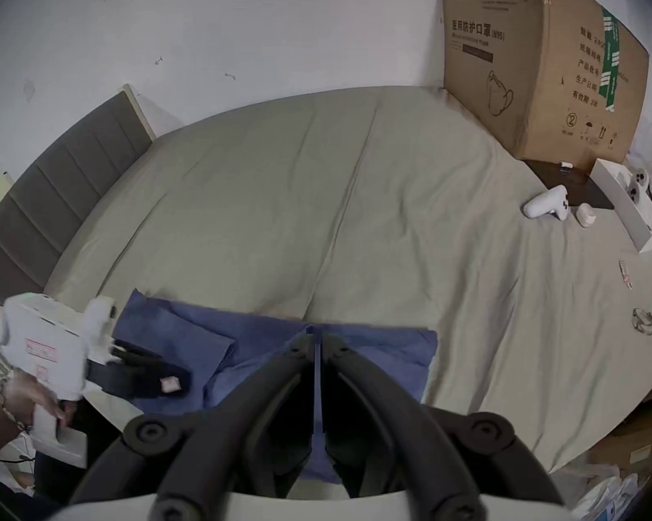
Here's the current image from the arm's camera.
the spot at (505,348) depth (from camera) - 215 mm.
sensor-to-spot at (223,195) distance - 461 mm.
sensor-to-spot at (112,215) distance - 541 mm.
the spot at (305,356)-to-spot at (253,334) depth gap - 178 mm.
